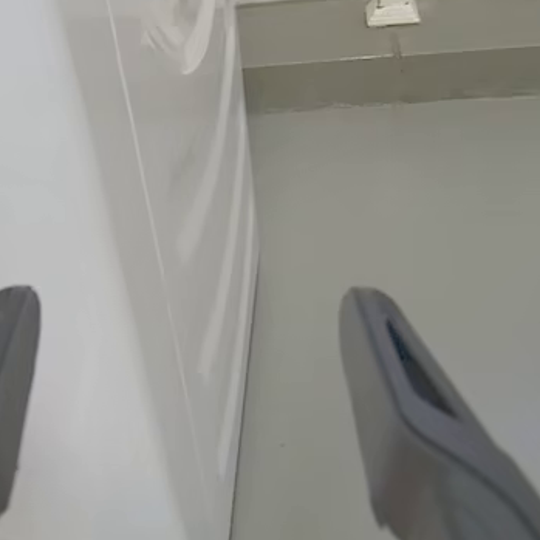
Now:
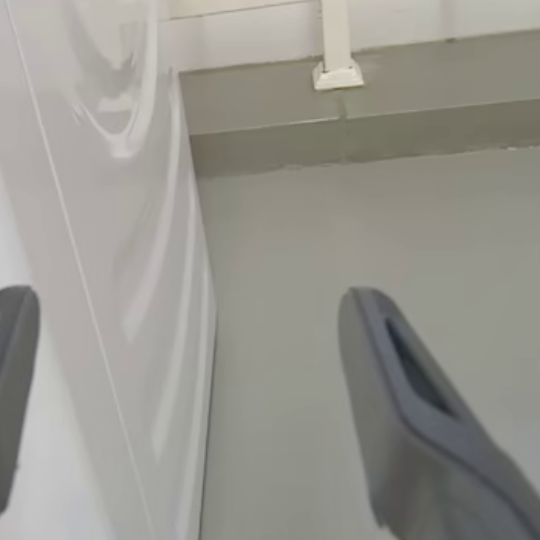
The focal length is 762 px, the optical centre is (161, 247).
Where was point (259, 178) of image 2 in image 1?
[305, 116]
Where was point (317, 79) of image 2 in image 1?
[371, 15]
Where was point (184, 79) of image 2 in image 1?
[237, 10]
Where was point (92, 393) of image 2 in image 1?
[149, 305]
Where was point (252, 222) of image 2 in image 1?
[297, 159]
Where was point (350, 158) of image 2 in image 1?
[401, 99]
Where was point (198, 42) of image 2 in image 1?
out of view
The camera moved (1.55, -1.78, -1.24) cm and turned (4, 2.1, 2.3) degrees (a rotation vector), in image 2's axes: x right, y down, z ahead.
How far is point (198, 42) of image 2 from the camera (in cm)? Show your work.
Same point in image 1: out of view, so can't triangulate
Depth by eye ≈ 127.7 cm
